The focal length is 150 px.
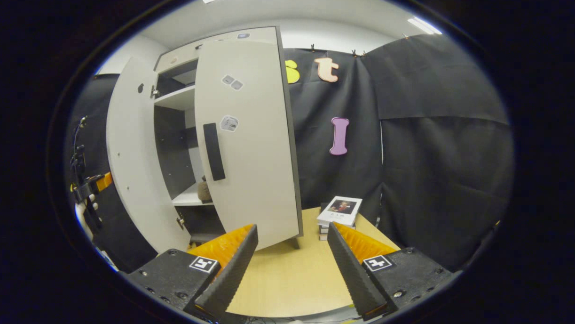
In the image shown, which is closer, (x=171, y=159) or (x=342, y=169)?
(x=171, y=159)

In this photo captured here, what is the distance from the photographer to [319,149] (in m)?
1.039

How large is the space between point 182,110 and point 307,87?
33.42 inches

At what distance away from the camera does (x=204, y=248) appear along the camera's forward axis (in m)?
0.081

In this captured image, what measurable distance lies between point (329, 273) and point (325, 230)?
0.274 meters

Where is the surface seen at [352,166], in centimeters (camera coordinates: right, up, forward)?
(50.6, -3.3, 108.3)

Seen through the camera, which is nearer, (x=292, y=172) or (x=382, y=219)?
(x=292, y=172)

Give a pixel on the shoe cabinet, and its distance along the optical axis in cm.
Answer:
(175, 135), 53.2 cm

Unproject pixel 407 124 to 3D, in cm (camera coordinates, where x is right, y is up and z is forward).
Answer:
(84.5, 31.0, 76.4)

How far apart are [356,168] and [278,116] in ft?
2.968

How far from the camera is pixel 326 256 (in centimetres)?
48.2

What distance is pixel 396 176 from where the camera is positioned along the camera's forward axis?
960 mm

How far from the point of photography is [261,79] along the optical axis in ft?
1.223

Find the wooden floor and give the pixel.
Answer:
(288, 280)

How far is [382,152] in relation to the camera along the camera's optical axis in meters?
1.085

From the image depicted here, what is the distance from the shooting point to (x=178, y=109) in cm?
53.6

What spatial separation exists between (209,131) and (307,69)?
3.356 feet

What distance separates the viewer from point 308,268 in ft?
1.388

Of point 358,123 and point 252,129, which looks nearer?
point 252,129
